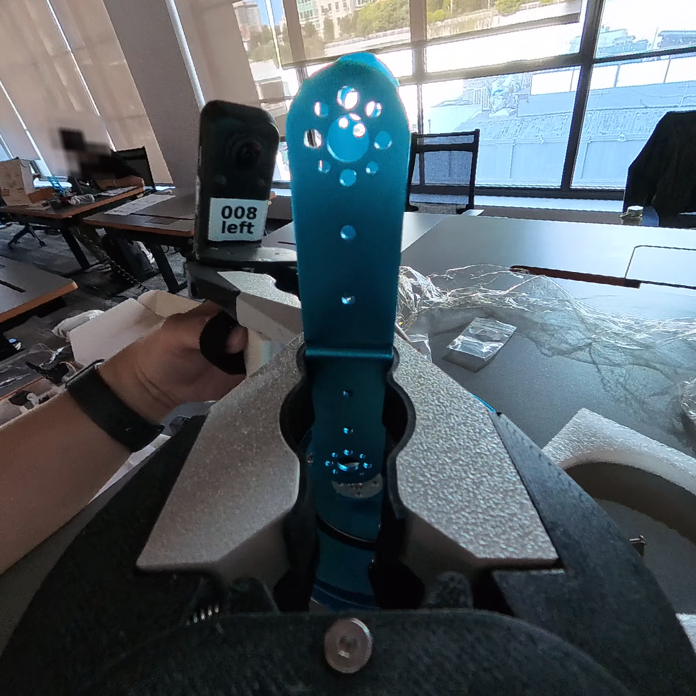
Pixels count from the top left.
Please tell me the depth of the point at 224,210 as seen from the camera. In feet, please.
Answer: 0.9 ft.
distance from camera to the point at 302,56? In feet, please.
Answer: Maybe 12.5 ft.
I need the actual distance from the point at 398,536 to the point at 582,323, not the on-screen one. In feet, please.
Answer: They're about 1.2 ft apart.
